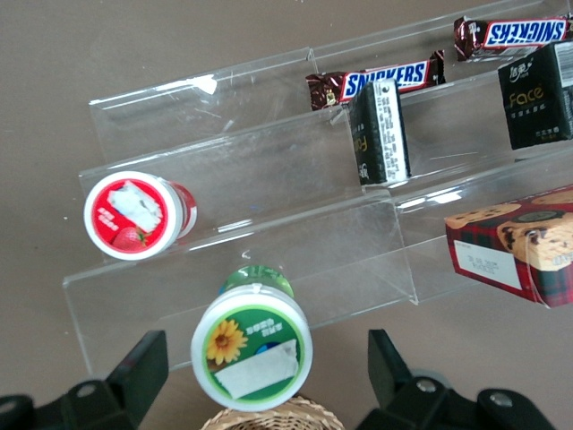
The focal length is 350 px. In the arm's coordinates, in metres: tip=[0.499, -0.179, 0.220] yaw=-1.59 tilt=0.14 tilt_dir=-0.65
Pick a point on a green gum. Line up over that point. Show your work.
Green gum: at (251, 345)
Going straight down, the gripper lands at: (269, 334)
Gap right in the picture ≈ -0.008 m
Gap up in the picture ≈ -0.004 m
Picture right, in the arm's axes = (cos(yaw), sin(yaw)) = (cos(-1.59), sin(-1.59)) = (-0.019, -1.000)
Picture up, in the arm's axes = (-sin(yaw), cos(yaw)) = (1.000, -0.019)
Move = gap right × picture right + gap up × picture up = -0.008 × (-0.019, -1.000) + (-0.004) × (1.000, -0.019) = (-0.004, 0.008) m
Goal = tip + move = (0.499, -0.179) + (-0.004, 0.008) = (0.495, -0.171) m
Distance to move = √((-0.004)² + 0.008²) = 0.009 m
Already lined up (within 0.02 m)? 0.009 < 0.02, so yes
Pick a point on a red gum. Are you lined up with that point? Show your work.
Red gum: at (136, 216)
Going straight down, the gripper lands at: (269, 334)
Gap right in the picture ≈ -0.078 m
Gap up in the picture ≈ 0.054 m
Picture right, in the arm's axes = (cos(yaw), sin(yaw)) = (cos(-1.59), sin(-1.59)) = (-0.019, -1.000)
Picture up, in the arm's axes = (-sin(yaw), cos(yaw)) = (1.000, -0.019)
Move = gap right × picture right + gap up × picture up = -0.078 × (-0.019, -1.000) + 0.054 × (1.000, -0.019) = (0.055, 0.077) m
Goal = tip + move = (0.499, -0.179) + (0.055, 0.077) = (0.554, -0.102) m
Distance to move = √(0.055² + 0.077²) = 0.095 m
Lined up (within 0.02 m)? 0.095 ≥ 0.02, so no
